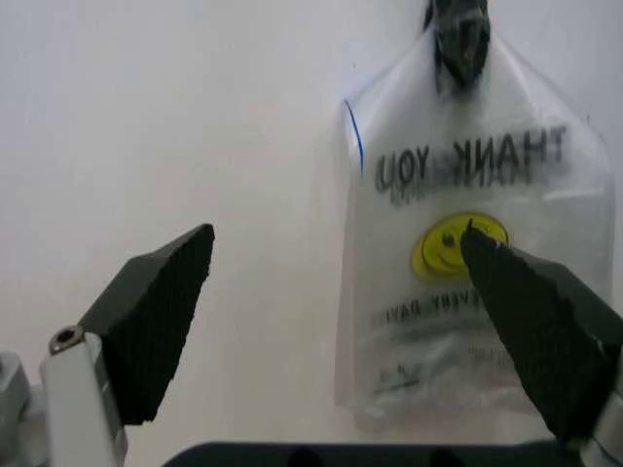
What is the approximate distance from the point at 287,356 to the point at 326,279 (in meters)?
0.099

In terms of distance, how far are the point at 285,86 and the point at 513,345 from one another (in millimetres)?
334

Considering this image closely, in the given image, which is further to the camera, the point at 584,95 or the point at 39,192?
the point at 584,95

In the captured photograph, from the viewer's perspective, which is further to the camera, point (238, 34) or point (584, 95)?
point (584, 95)

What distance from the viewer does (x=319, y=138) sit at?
1.293ft

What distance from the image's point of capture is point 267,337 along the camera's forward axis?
43.2 cm

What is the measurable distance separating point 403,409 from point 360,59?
0.344 meters

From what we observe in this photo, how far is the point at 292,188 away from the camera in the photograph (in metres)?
0.399

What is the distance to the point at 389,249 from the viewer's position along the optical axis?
0.389 meters

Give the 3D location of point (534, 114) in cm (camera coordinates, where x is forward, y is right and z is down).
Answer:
(37.7, 27.0, -10.9)

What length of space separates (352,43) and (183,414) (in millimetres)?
426

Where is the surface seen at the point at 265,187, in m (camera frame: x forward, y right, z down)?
(0.393, -0.055, -0.045)

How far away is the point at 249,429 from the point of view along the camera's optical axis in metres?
0.455

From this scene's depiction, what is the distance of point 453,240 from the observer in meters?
0.412

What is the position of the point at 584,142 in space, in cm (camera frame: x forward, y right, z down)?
(37.3, 32.7, -8.3)

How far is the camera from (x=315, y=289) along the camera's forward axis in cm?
43.2

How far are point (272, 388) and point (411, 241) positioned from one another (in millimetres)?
245

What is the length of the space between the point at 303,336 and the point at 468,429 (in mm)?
277

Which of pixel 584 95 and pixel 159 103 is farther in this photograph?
pixel 584 95

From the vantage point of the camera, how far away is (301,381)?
0.456 metres

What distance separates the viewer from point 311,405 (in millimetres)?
466
